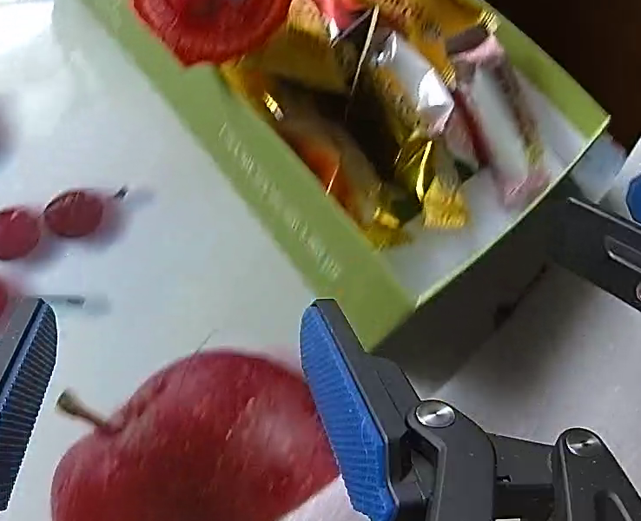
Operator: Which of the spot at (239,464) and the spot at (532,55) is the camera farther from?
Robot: The more distant is the spot at (532,55).
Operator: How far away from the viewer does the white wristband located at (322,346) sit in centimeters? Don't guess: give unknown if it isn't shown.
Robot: unknown
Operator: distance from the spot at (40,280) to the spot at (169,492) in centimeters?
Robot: About 7.2 cm, straight-line.
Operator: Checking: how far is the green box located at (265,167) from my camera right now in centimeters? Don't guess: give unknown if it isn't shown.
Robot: 15.4 cm.
